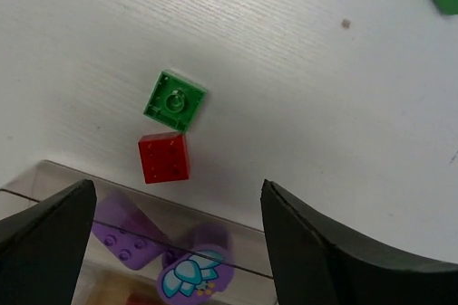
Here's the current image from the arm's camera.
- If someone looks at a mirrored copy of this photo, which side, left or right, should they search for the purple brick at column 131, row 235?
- Right.
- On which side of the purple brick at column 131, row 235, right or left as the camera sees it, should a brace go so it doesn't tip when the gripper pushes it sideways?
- Left.
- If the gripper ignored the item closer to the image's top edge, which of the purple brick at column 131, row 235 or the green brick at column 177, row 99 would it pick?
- The purple brick.
